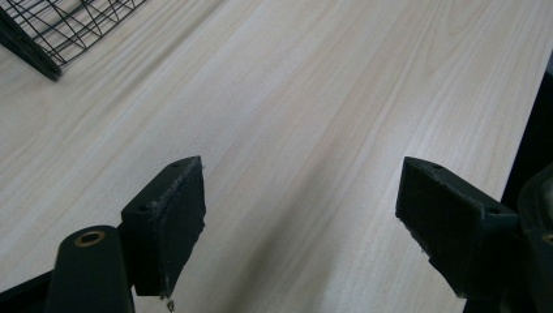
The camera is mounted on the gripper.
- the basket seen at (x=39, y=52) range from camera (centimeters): 14.2
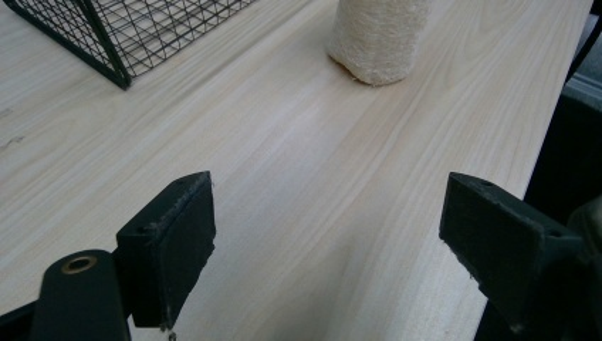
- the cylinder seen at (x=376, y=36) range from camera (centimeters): 18.5
